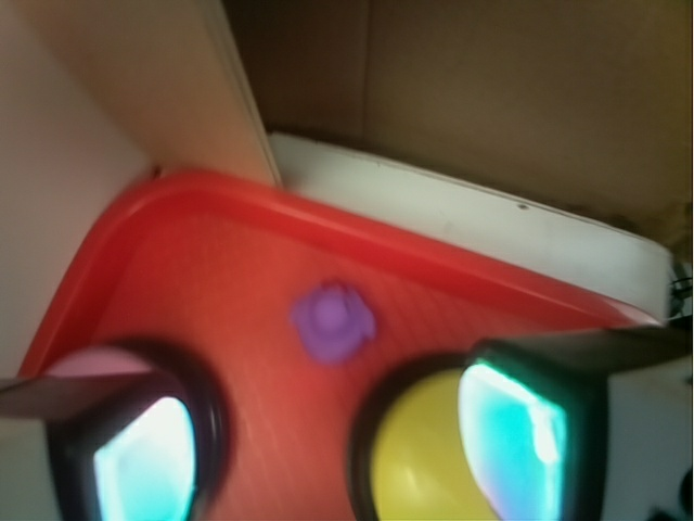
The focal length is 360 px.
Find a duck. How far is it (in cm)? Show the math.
Pixel: (333, 320)
Edges: (318, 288), (351, 355)
Size in the image = sqrt((351 - 318)^2 + (355 - 288)^2) = 75 px
Physical size ≈ 3.1 cm
Distance from the camera = focal length * physical size / size in the image = 360 * 3.1 / 75 = 14.9 cm
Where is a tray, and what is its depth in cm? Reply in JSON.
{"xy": [217, 282], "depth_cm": 16.7}
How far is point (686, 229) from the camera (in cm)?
16.3
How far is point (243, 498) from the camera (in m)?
0.14
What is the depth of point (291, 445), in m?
0.15
